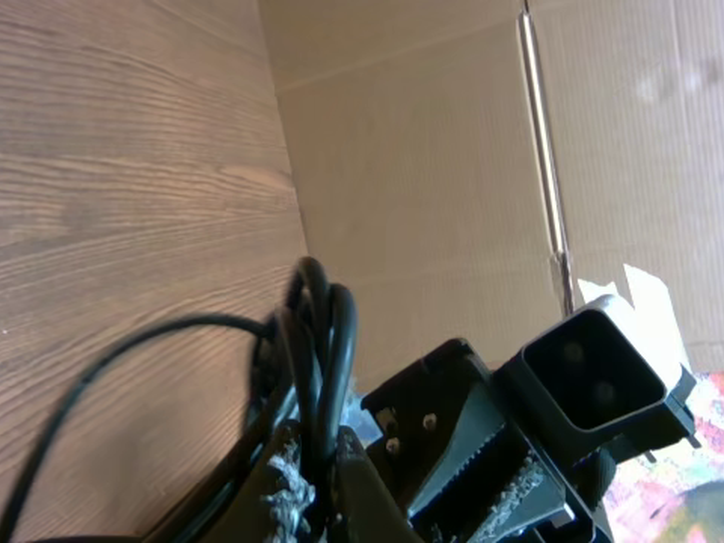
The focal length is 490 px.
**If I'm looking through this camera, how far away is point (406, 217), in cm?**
About 87.1 centimeters.

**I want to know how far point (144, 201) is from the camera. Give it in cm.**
Close to 52.0 centimeters.

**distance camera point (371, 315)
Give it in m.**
0.920 meters, roughly.

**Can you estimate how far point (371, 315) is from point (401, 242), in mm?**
Roughly 150 millimeters in a straight line.

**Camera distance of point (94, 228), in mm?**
It's 451 millimeters away.

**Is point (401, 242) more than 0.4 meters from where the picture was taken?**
Yes

